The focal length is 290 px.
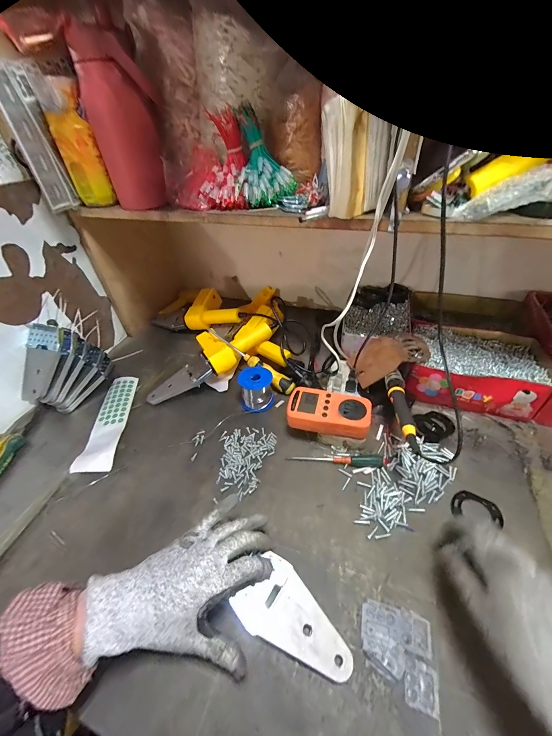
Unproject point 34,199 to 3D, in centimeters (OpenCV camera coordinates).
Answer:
(-42.3, -29.5, 50.2)

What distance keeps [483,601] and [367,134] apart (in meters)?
0.489

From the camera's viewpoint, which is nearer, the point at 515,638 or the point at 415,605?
the point at 515,638

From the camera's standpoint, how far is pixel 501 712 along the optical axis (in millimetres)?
258

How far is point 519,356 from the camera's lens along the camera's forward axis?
52.1cm

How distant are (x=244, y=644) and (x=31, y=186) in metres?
0.750

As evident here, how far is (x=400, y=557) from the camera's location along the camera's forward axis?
35.2 centimetres

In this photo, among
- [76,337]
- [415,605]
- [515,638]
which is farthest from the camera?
[76,337]

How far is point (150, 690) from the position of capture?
27.4 cm

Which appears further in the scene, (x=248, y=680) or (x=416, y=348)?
(x=416, y=348)

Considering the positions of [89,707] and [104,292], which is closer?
[89,707]

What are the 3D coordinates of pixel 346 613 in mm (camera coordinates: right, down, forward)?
(78, 271, 316)

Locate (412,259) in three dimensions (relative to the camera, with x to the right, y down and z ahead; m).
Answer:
(0.295, -0.234, 0.620)

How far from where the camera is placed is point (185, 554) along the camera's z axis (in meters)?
0.299

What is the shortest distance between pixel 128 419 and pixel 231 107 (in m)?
0.525

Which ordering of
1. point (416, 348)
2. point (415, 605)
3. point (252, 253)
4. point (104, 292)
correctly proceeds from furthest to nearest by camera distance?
point (252, 253)
point (104, 292)
point (416, 348)
point (415, 605)

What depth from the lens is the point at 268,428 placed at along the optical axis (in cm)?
50.3

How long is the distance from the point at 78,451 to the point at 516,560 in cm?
58.9

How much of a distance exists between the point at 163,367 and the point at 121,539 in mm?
355

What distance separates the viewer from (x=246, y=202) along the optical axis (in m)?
0.446

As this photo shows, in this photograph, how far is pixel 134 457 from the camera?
18.65 inches

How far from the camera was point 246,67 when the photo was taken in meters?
0.395

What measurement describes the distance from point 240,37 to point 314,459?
0.594 m
